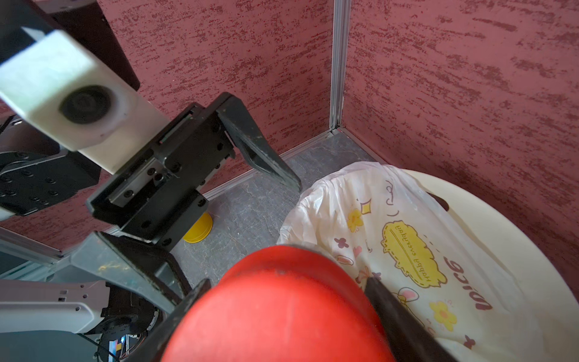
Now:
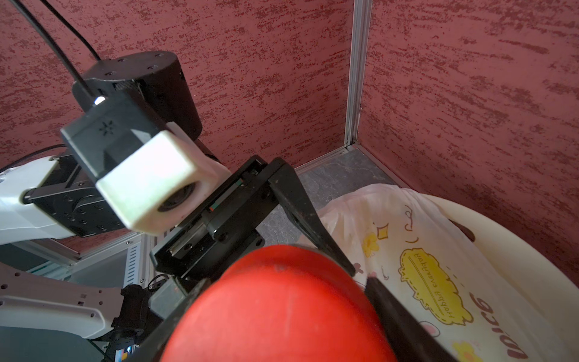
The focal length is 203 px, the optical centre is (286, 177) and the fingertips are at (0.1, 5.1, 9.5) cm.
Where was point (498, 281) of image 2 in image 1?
[468, 243]
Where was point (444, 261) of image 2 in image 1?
[422, 230]
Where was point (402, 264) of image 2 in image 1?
[384, 237]
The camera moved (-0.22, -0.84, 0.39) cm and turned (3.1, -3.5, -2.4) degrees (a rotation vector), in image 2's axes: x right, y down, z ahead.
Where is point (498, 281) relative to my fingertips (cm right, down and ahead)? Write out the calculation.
Same point in image 1: (468, 243)
Lens distortion: small, but non-square pixels can throw off triangulation
Depth by eye ~ 21.4 cm
Right of the camera ~ 22.5 cm
Down from the camera ~ 10.2 cm
Offset = (right, down, depth) - fingertips = (22.5, 10.2, 21.4) - (0.1, 5.1, 9.5) = (22.4, 5.1, 11.9) cm
Is that point where the fingertips would close? no
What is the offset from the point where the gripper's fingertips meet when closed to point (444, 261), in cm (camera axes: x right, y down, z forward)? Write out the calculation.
Same point in image 1: (422, 230)
Lens distortion: small, but non-square pixels can throw off triangulation
Depth by eye ~ 25.1 cm
Right of the camera ~ 19.6 cm
Down from the camera ~ 9.7 cm
Offset = (right, down, depth) - fingertips = (19.6, 9.7, 25.1) - (0.1, 5.1, 9.5) = (19.5, 4.6, 15.6) cm
Is that point where the fingertips would close? no
